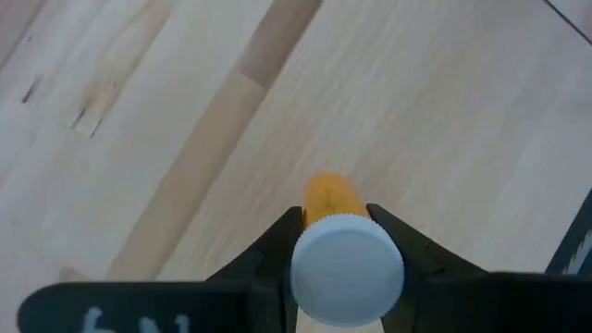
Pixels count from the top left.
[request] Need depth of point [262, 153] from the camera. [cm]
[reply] 13.9 centimetres.
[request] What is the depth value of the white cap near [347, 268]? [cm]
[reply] 6.4 centimetres.
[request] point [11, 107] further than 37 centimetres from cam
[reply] Nope.
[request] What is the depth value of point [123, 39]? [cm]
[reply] 16.3 centimetres.
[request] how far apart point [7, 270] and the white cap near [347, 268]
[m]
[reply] 0.197 metres.
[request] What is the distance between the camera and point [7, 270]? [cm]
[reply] 16.0 centimetres.
